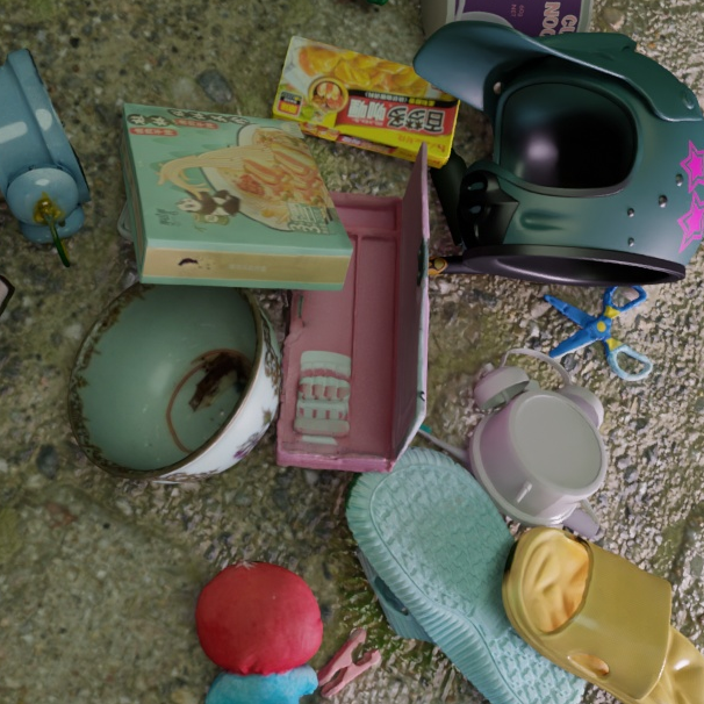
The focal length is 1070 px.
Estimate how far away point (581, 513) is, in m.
0.885
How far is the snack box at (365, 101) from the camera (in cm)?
89.8
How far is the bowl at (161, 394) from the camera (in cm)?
76.9
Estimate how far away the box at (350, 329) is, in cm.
78.8
